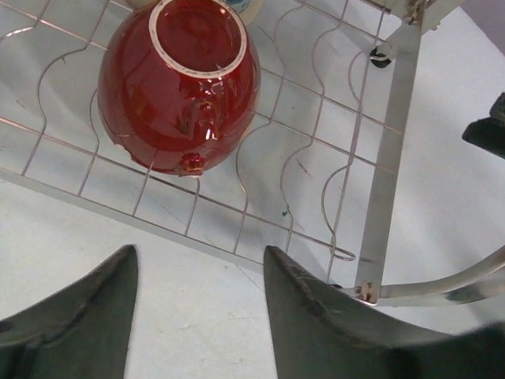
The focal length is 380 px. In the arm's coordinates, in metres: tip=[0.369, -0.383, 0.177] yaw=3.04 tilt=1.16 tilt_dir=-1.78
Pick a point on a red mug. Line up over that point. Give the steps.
Red mug: pixel (179, 68)
Spot straight below the gripper: (151, 283)
Error right in the image ~ -0.004 m
Error up in the image ~ 0.105 m
Image right, in the arm's axes = (cos(yaw), sin(yaw)) = (cos(3.04), sin(3.04)) = (-0.995, 0.101)
Image up, in the arm's axes = (-sin(yaw), cos(yaw)) = (-0.101, -0.995)
Move = error right * image right + error up * image up = -0.004 * (-0.995, 0.101) + 0.105 * (-0.101, -0.995) = (-0.007, -0.105) m
Goal = tip + move = (0.369, -0.383) + (-0.007, -0.105) = (0.362, -0.488) m
Distance to move = sqrt((-0.007)**2 + (-0.105)**2) = 0.105 m
Lined up already (within 0.02 m)? 0.105 >= 0.02, so no
